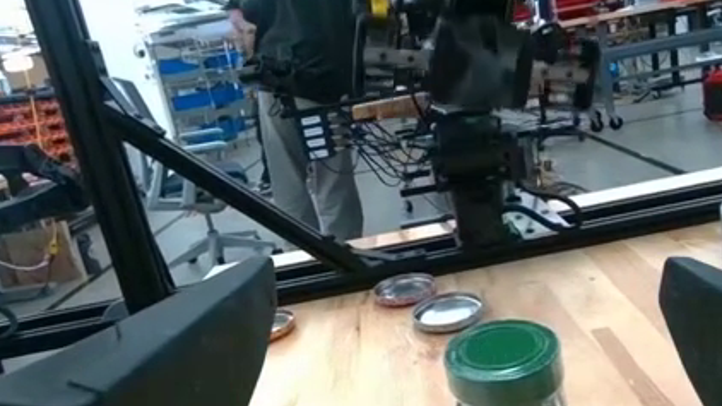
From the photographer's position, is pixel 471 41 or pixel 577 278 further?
pixel 577 278

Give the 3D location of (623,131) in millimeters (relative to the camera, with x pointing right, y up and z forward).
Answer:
(2104, 576, 4251)

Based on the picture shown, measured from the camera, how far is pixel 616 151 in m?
3.688

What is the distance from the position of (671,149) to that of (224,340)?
12.933 ft

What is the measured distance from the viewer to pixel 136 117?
56.4 cm

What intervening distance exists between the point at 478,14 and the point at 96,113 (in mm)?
375

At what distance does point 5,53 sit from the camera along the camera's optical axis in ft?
14.961

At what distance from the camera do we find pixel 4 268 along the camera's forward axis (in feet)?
11.239

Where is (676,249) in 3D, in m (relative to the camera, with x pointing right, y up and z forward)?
(0.298, -0.044, 0.498)

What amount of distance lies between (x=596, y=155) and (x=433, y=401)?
3753mm

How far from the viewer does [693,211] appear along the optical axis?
542mm

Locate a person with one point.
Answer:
(307,40)

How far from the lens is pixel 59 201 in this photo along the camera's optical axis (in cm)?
83.2

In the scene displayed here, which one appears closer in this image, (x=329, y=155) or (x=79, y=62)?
(x=79, y=62)

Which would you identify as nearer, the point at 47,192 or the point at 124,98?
the point at 124,98

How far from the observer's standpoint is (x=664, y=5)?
3.887m

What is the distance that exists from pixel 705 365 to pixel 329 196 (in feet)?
6.958

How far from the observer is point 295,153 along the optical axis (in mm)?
2183
